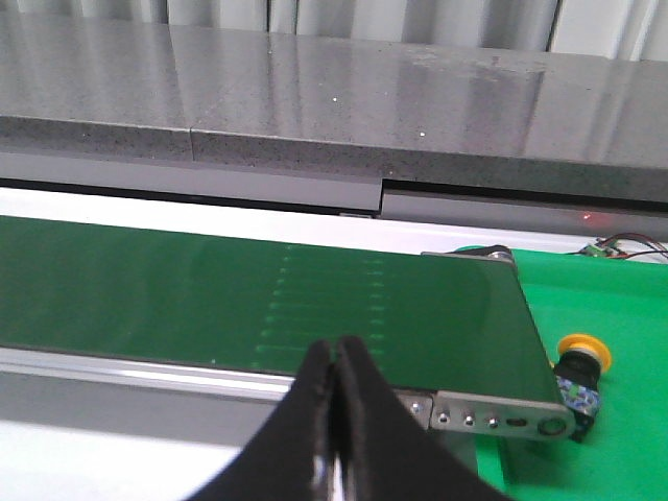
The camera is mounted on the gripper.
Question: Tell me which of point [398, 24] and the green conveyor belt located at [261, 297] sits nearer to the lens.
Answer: The green conveyor belt located at [261, 297]

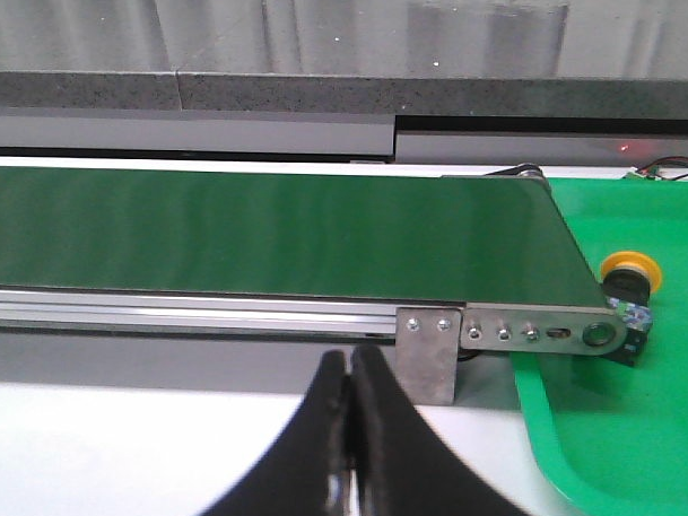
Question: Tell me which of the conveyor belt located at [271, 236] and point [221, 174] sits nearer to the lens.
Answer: The conveyor belt located at [271, 236]

